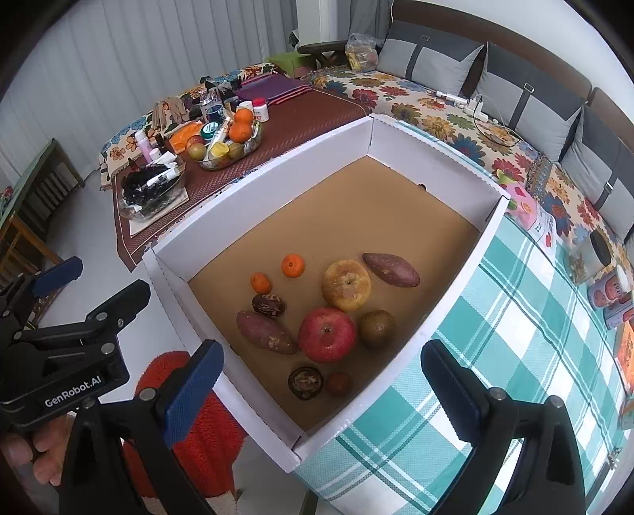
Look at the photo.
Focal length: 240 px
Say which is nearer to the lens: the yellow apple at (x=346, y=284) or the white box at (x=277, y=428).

When the yellow apple at (x=346, y=284) and the white box at (x=277, y=428) are compared by distance to the camera, the closer is the white box.

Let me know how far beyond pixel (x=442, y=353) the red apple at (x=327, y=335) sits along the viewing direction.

Compared with pixel (x=442, y=353), the red apple at (x=327, y=335) is farther from the lens by 174 mm.

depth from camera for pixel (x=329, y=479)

The distance between the camera and pixel (x=329, y=479) comes out to 226 mm.

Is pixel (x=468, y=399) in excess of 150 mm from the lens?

no

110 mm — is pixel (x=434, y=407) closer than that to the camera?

no

